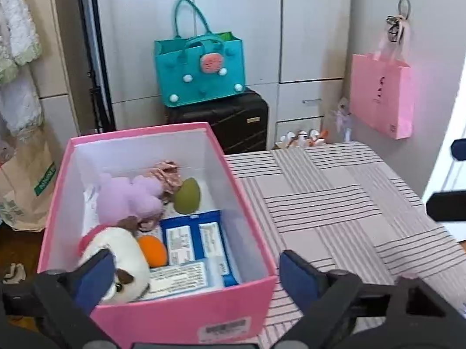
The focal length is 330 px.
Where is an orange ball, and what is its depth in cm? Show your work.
Position in the image: (153, 250)
Edge pixels: (146, 235), (162, 266)
Span in pixels = √((162 − 146)² + (266 − 235)²) = 35 px
True span ≈ 4.0 cm
Depth = focal length × true span / span in pixels = 330 × 4.0 / 35 = 37.7 cm
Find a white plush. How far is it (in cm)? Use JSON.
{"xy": [126, 259], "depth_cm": 29.2}
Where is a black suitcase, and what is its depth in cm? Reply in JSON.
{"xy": [235, 119], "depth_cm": 105.8}
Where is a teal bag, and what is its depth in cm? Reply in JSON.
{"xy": [200, 71], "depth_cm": 98.2}
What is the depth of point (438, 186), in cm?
88.2
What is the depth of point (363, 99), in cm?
108.2
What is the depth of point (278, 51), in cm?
117.0
